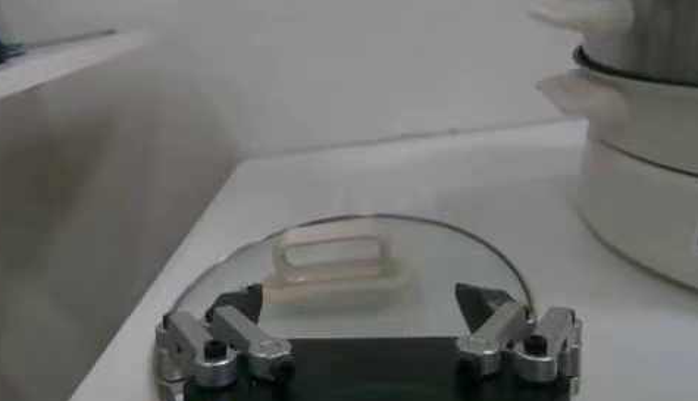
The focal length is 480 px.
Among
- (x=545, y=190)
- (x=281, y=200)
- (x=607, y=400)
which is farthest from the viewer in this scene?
(x=281, y=200)

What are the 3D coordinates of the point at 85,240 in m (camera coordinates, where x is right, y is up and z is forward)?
(-0.448, -0.067, 0.809)

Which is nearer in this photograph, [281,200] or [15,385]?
[281,200]

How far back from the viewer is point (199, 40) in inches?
26.28

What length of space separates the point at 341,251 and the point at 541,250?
17.4 cm

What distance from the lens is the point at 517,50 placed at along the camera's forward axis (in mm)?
659

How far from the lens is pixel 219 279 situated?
1.437 feet

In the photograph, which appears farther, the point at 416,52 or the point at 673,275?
the point at 416,52

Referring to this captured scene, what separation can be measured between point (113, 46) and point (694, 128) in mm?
534

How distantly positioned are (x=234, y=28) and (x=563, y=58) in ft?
1.50

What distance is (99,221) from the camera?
79.3cm

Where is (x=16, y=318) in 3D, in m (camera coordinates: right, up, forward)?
(-0.621, -0.219, 0.886)

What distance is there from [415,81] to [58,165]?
575mm

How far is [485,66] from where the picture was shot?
0.67 m

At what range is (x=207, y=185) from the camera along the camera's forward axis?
2.496 ft

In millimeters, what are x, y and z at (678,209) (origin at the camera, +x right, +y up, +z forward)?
(215, -6, 320)

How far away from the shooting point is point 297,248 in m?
0.37

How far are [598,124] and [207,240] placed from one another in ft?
1.25

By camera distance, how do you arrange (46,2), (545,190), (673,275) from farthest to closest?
(46,2) → (545,190) → (673,275)

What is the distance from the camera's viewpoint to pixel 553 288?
36.8 centimetres

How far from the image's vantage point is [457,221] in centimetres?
47.8

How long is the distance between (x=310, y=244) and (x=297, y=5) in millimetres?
409

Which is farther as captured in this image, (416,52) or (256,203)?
(416,52)
